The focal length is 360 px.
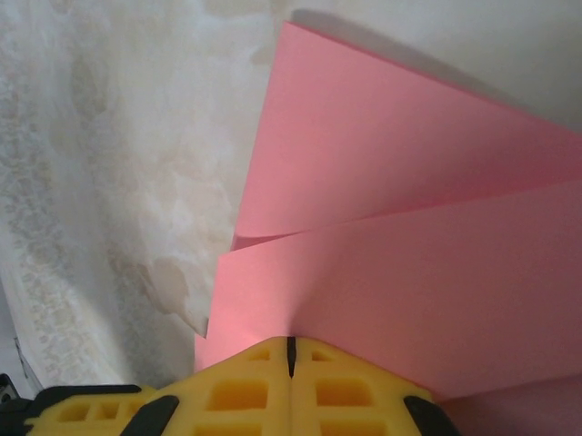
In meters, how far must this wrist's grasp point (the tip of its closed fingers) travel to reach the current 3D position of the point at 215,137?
0.062

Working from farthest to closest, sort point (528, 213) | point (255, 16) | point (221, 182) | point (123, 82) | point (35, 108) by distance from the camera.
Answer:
point (35, 108) → point (123, 82) → point (221, 182) → point (255, 16) → point (528, 213)

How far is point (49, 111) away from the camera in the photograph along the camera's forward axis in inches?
7.40

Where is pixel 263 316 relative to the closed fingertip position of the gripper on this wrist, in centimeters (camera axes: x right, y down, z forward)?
(-0.8, -1.0, 0.3)

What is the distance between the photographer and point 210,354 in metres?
0.122

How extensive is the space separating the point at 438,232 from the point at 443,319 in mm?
16

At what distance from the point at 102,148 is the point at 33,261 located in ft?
0.777

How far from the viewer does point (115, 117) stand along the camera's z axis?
0.446 ft

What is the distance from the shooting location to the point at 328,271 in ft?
0.255

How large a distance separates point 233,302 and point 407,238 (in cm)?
5.9

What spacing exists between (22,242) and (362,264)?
37.5cm

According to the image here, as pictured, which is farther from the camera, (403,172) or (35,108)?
(35,108)

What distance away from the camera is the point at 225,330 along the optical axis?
0.111 m

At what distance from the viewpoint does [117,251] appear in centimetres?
16.8

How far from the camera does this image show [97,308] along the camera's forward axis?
0.215 metres

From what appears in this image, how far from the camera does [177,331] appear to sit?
14.4 centimetres

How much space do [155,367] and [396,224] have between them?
15.2cm

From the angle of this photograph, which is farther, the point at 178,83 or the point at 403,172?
the point at 178,83

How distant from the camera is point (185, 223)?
11.9 cm

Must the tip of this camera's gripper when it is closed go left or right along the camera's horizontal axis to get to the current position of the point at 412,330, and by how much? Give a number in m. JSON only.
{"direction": "right", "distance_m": 0.022}

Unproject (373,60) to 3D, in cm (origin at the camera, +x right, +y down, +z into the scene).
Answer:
(1.4, -2.8, 6.1)

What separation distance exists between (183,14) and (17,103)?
20.0 cm

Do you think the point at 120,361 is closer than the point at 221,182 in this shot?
No

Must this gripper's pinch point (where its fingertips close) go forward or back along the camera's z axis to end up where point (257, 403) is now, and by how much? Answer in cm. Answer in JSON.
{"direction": "back", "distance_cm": 2.2}

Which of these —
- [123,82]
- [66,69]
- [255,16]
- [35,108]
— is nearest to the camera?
[255,16]

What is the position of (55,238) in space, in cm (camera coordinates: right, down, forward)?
(-16.2, 1.1, 24.4)

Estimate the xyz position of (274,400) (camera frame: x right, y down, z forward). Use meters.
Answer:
(-0.003, 0.031, 0.063)
